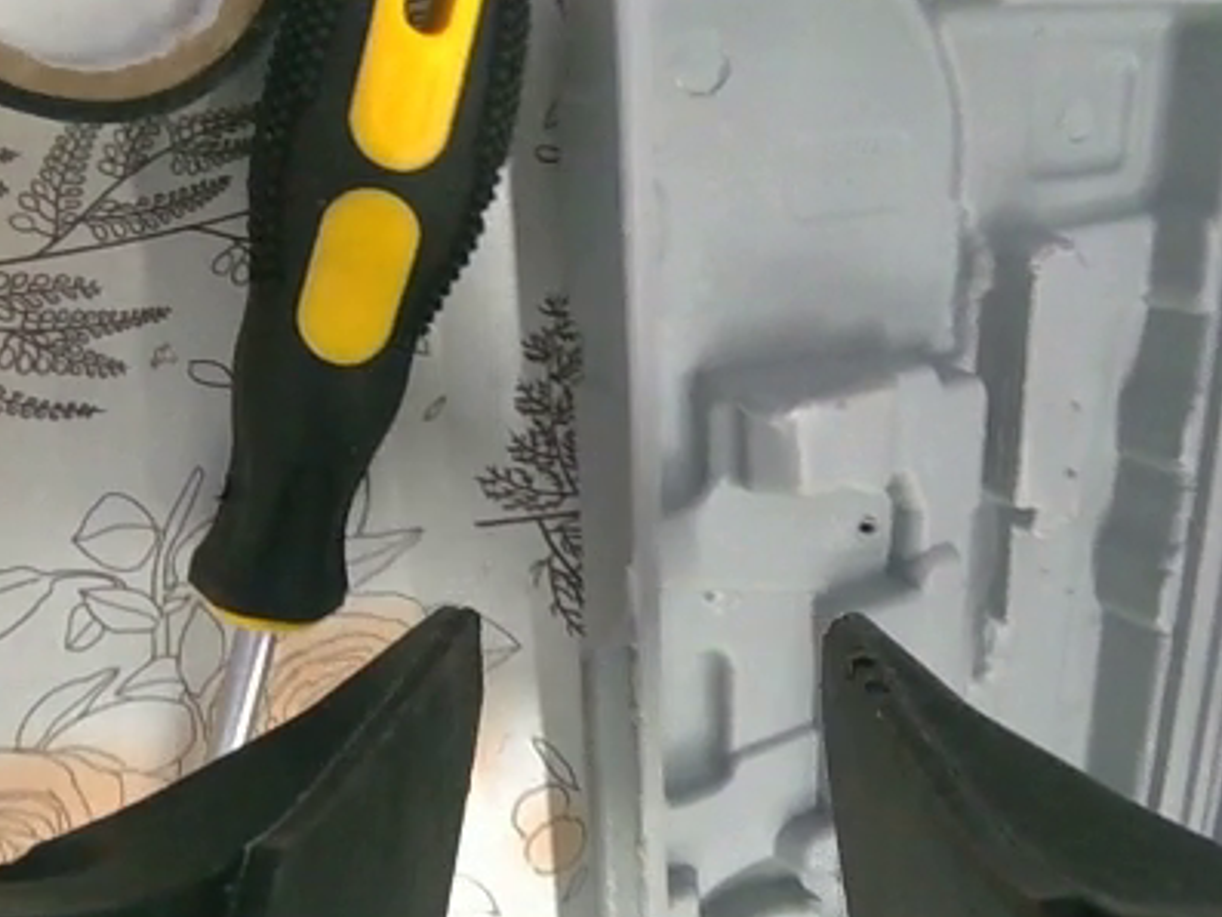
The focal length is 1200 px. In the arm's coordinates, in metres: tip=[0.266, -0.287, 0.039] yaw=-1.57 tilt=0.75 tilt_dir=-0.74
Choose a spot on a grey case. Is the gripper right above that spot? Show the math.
Grey case: pixel (1081, 315)
Spot straight below the gripper: (596, 600)
Error right in the image ≈ 0.094 m
Error up in the image ≈ 0.028 m
Image right, in the arm's axes = (cos(yaw), sin(yaw)) = (cos(-1.57), sin(-1.57)) = (0.001, -1.000)
Image up, in the arm's axes = (-sin(yaw), cos(yaw)) = (1.000, 0.001)
Move = error right * image right + error up * image up = 0.094 * (0.001, -1.000) + 0.028 * (1.000, 0.001) = (0.028, -0.094) m
Goal = tip + move = (0.266, -0.287) + (0.028, -0.094) = (0.294, -0.381) m
Distance to move = sqrt(0.028^2 + (-0.094)^2) = 0.098 m
Lined up (within 0.02 m)? 0.098 >= 0.02, so no
